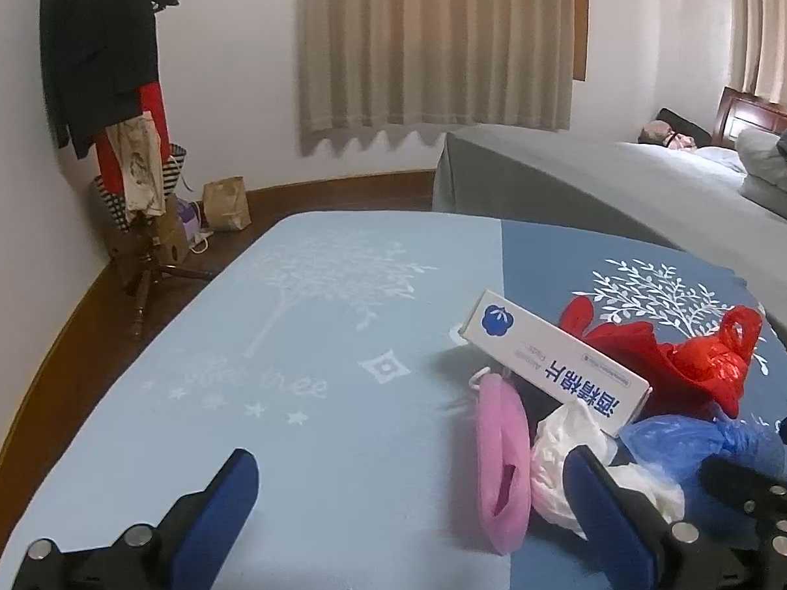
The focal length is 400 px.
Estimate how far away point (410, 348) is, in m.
0.270
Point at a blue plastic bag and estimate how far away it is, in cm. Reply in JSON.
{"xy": [691, 449], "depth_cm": 14.6}
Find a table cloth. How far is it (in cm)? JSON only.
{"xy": [307, 390], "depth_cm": 23.6}
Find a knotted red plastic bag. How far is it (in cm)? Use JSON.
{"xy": [717, 364], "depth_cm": 19.8}
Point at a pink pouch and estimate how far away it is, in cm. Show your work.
Location: (502, 468)
Endpoints: (477, 464), (530, 462)
Apparent size = √((530 − 477)² + (464 − 462)²) = 53 px
Actual size ≈ 2.2 cm
Depth = focal length × actual size / apparent size = 400 × 2.2 / 53 = 16.6 cm
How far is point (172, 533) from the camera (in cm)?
6.8
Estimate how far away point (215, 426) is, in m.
0.209
